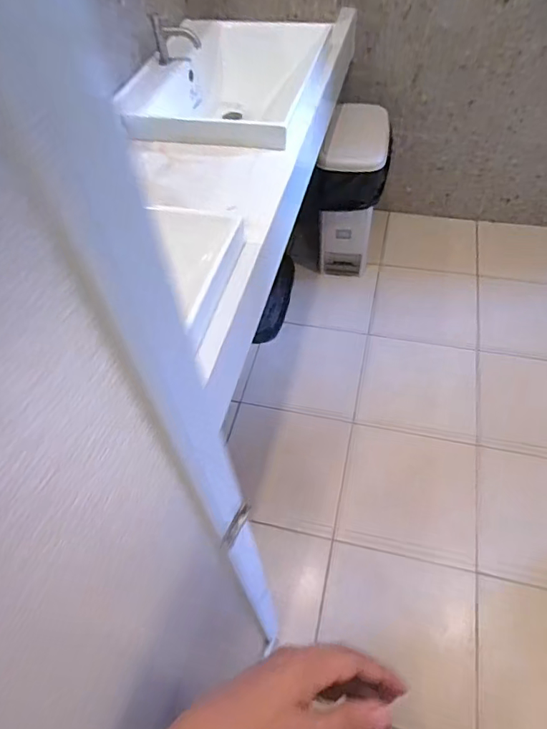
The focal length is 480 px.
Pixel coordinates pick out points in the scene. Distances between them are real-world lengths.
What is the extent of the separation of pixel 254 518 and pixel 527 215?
1836 mm

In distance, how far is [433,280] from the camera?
2046mm

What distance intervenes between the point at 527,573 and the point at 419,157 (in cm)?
168.6

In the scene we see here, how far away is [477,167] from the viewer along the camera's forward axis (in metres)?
2.090

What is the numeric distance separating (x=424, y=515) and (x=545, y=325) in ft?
2.973

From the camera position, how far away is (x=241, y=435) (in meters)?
1.624

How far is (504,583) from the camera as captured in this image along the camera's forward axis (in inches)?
53.64

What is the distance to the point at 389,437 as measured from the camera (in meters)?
1.600

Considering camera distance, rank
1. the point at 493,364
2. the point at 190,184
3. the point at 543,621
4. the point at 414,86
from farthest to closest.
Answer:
the point at 414,86
the point at 493,364
the point at 543,621
the point at 190,184

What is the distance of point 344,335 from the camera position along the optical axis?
190.2 cm

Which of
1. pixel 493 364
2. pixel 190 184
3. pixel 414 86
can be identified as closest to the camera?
pixel 190 184

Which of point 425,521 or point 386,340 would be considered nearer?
point 425,521

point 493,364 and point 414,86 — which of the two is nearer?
point 493,364

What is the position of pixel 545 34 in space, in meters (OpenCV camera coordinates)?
(0.967, -1.176, 1.713)

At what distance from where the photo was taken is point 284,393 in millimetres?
1736

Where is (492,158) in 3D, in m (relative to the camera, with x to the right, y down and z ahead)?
(0.934, -0.879, 2.054)

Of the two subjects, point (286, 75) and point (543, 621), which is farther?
point (286, 75)

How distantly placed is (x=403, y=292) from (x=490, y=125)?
0.759 metres

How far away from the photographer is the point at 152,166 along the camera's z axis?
43.85 inches

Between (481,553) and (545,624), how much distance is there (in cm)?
22.3

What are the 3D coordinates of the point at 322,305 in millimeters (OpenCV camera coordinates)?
(203, -245, 1992)

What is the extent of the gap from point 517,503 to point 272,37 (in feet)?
5.354

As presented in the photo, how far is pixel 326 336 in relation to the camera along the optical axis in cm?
190.1
